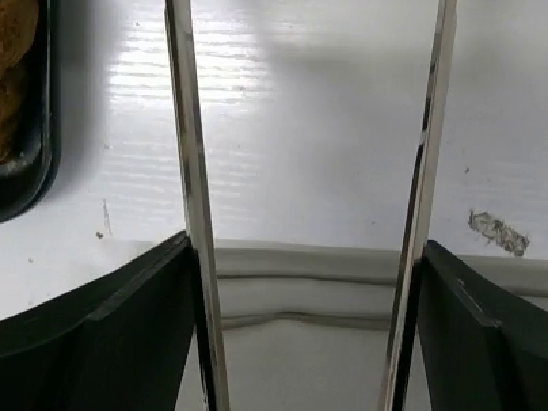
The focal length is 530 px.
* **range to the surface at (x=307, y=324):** 23 centimetres
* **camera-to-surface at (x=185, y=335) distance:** 14 centimetres
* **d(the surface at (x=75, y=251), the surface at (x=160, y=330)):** 15 centimetres
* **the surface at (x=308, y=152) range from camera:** 23 centimetres
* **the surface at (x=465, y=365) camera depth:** 9 centimetres
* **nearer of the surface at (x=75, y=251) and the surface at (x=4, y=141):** the surface at (x=4, y=141)
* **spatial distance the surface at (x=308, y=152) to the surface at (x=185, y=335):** 11 centimetres
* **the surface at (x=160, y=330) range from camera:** 12 centimetres
